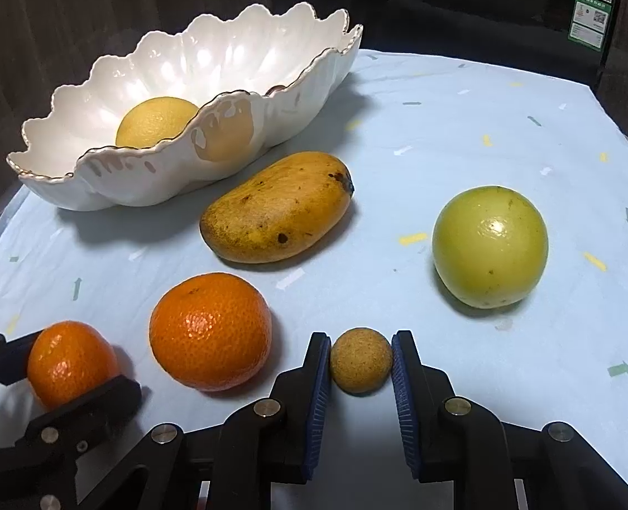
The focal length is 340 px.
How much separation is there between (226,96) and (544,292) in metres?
0.16

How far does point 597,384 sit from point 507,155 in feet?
0.51

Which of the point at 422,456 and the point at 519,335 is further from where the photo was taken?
the point at 519,335

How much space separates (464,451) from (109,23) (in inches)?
25.52

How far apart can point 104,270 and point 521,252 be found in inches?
8.28

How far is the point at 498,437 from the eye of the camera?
0.200 ft

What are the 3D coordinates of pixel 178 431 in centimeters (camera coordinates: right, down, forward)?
(-3.5, 4.3, 7.3)

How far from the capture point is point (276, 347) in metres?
0.14

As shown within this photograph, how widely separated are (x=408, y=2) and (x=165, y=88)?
1.153 feet

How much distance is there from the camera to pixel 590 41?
24.2 cm

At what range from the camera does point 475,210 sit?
113 millimetres

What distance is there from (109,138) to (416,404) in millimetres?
318

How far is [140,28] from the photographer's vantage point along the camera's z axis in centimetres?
43.8

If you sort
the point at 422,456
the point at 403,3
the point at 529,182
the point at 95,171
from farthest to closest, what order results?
the point at 403,3, the point at 529,182, the point at 95,171, the point at 422,456

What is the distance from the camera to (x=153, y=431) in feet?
0.23

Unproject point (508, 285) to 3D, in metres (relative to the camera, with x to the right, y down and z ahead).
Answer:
(0.068, 0.011, 0.107)

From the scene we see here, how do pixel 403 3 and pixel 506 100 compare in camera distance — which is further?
pixel 403 3

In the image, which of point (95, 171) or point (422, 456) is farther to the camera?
point (95, 171)

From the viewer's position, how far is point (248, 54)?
0.30 m

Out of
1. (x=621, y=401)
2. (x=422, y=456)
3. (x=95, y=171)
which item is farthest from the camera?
(x=95, y=171)

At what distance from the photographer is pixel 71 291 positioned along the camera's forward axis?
170 millimetres

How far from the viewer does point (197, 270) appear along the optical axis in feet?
0.55

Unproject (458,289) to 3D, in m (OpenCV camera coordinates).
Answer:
(0.054, 0.013, 0.121)
